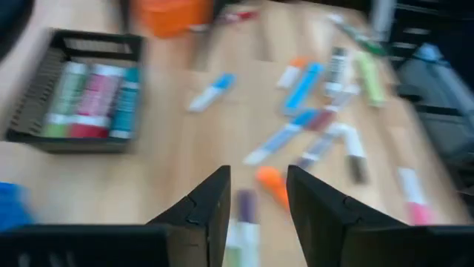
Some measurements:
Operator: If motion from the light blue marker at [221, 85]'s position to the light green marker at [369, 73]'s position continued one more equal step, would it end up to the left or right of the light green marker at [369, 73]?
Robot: right
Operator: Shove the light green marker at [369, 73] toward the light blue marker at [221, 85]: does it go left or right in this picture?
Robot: left
